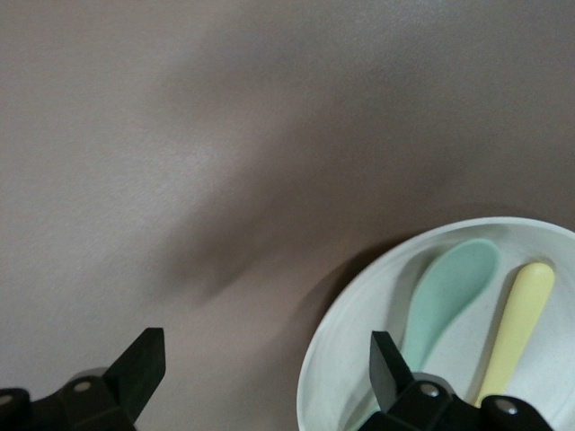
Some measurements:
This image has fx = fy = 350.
How far is the spoon at <444, 296> from me, looking through this camera?
=> 18.8 centimeters
Camera distance of the surface at <381, 378>?
=> 13.2 centimeters
Who's closer to the camera, the surface at <446, 377> or the surface at <98, 147>?
=> the surface at <98, 147>
How far away from the viewer does the surface at <373, 215> sit?
=> 19.2 centimeters
Tell me the distance from the viewpoint to the surface at <70, 194>.
=> 17.4 centimeters
